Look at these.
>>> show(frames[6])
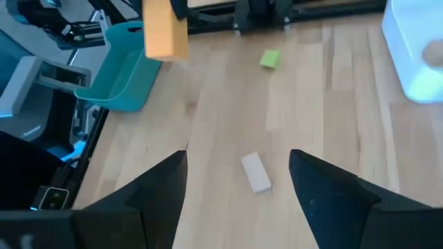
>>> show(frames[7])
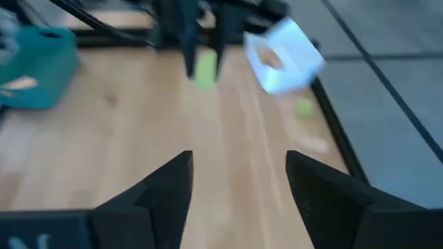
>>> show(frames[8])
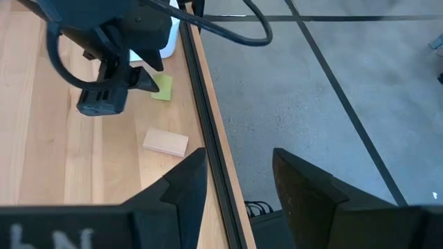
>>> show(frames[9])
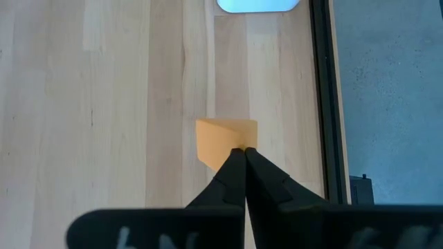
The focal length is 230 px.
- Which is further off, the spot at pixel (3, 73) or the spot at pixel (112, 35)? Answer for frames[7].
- The spot at pixel (112, 35)
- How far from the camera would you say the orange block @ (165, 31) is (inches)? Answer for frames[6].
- ~8 inches
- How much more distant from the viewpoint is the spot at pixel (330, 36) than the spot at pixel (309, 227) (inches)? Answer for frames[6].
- ~5 inches
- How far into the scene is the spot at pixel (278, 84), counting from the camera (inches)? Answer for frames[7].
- ~21 inches
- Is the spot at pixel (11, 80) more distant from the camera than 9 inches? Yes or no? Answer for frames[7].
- Yes
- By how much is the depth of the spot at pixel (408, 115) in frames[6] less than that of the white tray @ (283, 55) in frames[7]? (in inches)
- 13 inches
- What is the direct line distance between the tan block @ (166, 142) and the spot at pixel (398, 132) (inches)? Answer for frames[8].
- ~68 inches
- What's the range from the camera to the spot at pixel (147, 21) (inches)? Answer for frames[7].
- ~28 inches
